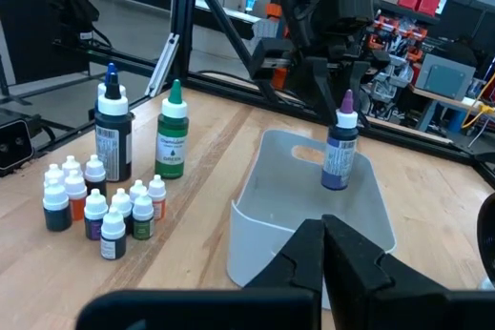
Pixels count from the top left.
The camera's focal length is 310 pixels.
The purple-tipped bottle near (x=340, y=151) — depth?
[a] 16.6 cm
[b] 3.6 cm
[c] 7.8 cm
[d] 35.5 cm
[d]
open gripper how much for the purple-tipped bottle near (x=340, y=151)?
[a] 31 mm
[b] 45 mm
[a]
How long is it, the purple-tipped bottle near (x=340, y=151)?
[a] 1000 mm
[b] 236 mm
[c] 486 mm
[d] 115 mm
[d]
